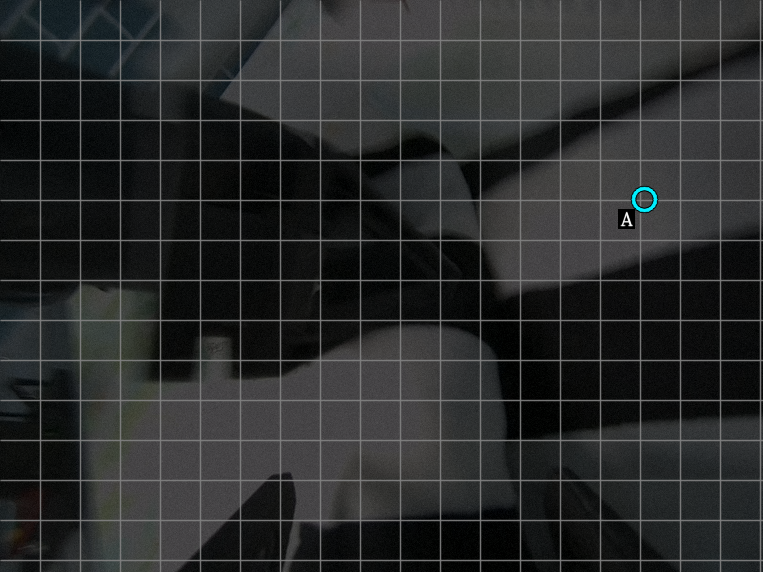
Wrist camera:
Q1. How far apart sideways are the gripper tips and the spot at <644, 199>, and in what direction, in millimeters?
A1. 104 mm right

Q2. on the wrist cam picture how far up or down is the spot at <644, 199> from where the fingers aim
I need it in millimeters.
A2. 59 mm up

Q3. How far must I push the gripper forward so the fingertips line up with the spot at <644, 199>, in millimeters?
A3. 85 mm

